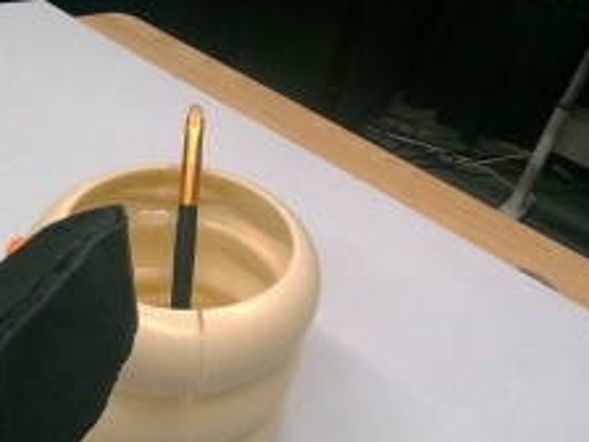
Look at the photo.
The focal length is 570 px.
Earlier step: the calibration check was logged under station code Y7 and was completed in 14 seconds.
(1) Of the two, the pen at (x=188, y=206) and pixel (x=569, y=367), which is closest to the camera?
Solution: the pen at (x=188, y=206)
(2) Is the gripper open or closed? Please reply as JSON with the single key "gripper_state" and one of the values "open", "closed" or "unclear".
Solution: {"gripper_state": "unclear"}
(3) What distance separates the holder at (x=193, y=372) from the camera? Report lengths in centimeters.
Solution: 17.8 cm
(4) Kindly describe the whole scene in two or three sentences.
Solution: A cream-coloured container with rounded, ridged sides stands on a white surface, and a slim black and gold object leans inside it. A dark gripper finger enters from the left, with a small patch of orange visible beside it. Beyond the wooden edge of the table, the background is dark, with cables on the floor and a grey metal support.
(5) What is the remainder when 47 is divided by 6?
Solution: The remainder is 5.
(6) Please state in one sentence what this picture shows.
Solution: The picture shows a cream-coloured, rounded container on a white surface with a slender black and gold object standing in it, and a dark gripper finger at the left.
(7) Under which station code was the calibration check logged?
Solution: Station code Y7.
